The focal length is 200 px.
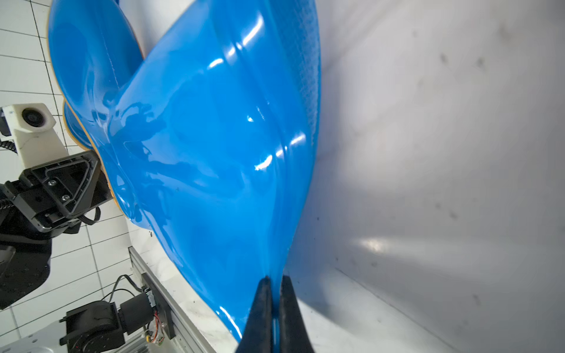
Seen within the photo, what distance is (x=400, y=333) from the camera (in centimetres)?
8.4

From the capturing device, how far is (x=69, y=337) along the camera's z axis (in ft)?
1.091

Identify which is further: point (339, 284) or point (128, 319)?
point (128, 319)

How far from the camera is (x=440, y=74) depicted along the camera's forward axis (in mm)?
60

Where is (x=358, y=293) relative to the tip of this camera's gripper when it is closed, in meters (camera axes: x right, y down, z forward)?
(0.034, 0.002, 0.001)

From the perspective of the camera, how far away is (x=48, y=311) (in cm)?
56.0

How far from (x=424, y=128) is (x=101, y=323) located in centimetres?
54.3

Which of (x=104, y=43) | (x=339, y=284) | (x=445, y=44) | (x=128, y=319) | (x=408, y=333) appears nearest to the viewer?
(x=445, y=44)

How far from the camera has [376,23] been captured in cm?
6.8

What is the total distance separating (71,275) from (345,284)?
33.15 inches

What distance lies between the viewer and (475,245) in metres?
0.062

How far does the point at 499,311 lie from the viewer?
6.1 cm

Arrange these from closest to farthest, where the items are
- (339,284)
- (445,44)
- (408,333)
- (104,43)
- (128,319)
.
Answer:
(445,44), (408,333), (339,284), (104,43), (128,319)

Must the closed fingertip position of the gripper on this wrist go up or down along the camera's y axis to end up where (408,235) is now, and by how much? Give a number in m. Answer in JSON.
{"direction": "up", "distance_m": 0.030}

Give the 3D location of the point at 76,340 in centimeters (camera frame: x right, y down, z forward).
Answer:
(-34.2, 26.2, 33.7)

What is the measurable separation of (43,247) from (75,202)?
0.124 m

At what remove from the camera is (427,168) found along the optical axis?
66mm

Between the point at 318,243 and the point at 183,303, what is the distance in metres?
0.301

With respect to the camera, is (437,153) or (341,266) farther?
(341,266)

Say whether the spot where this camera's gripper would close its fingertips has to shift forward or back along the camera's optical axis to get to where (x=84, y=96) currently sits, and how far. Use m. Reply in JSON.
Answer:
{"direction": "forward", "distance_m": 0.078}

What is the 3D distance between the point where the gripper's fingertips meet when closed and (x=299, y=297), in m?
0.036

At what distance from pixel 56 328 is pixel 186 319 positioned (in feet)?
0.792

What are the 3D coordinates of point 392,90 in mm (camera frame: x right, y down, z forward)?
(40, -28, 69)

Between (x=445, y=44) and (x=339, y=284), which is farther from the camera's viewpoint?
(x=339, y=284)

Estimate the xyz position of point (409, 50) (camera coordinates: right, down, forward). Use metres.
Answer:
(0.043, -0.038, 0.064)

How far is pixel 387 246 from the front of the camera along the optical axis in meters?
0.082
